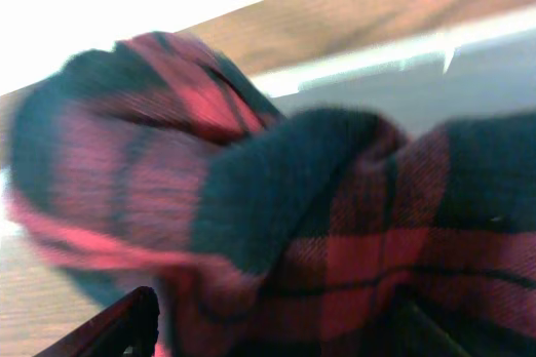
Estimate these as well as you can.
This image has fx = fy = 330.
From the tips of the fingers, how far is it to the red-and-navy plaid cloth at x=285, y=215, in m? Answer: 0.033 meters
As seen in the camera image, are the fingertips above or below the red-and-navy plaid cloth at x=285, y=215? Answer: below
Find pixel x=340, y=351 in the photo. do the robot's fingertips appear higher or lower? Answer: higher
